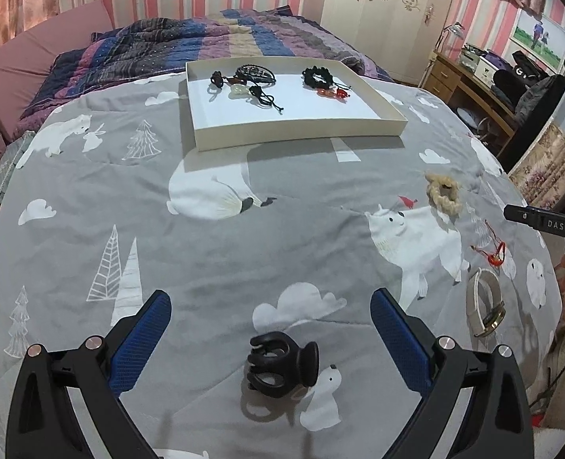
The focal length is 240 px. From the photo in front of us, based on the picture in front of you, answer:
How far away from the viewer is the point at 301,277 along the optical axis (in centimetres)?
21.0

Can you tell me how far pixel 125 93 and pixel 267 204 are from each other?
0.358 metres

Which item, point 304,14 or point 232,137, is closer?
point 232,137

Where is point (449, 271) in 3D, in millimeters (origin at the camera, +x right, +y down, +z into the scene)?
(200, 51, 238)

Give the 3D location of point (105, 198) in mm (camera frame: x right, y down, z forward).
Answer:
(-194, -34, 217)

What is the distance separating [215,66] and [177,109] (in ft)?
0.461

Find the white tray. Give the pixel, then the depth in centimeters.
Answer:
[301, 128], 29.2 centimeters

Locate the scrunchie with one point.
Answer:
(444, 192)

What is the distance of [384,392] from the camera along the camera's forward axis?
0.536 ft

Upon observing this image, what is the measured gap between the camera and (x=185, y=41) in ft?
3.553

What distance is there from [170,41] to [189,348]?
5.630ft

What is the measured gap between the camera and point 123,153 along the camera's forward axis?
25.4 cm

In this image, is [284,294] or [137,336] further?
[284,294]

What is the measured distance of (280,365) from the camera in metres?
0.141

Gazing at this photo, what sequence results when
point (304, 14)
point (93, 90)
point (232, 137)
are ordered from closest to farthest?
point (232, 137) → point (93, 90) → point (304, 14)

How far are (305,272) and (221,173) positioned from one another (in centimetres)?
14.0

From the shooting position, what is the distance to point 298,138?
0.305m

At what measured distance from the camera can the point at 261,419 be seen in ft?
0.469

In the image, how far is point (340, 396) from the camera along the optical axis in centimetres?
16.0
